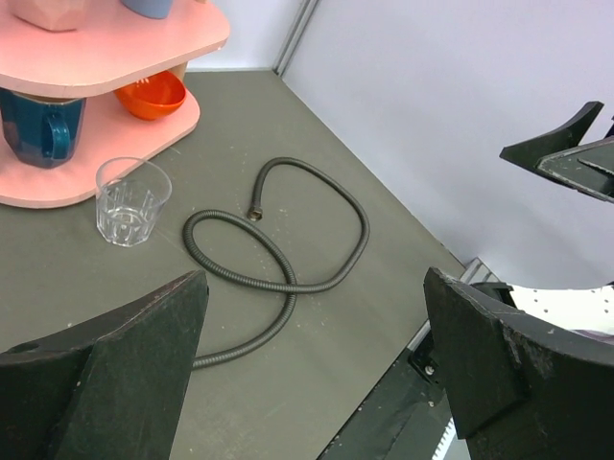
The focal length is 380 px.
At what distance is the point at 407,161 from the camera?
0.900 m

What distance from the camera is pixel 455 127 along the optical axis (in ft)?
2.651

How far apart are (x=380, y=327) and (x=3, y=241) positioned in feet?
1.704

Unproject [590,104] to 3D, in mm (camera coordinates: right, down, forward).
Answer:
(325, -147, 432)

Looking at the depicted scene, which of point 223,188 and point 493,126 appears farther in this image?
point 493,126

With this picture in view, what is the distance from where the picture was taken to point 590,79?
0.644 meters

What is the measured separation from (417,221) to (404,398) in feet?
1.442

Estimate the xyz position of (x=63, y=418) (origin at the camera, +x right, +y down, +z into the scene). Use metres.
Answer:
(-0.045, 0.034, 0.067)

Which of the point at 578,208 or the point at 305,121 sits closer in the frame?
the point at 578,208

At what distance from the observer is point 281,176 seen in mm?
733

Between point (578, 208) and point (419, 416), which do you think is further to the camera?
point (578, 208)

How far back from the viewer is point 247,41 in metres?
0.903

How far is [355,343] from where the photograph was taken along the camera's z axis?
56.8 cm

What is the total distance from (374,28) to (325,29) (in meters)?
0.139

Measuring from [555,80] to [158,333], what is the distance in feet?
2.646

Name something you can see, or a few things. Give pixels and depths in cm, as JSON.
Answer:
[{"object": "nut", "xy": [255, 214], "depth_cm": 61.8}]

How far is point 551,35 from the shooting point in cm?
65.7

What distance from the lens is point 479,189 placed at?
2.681 feet
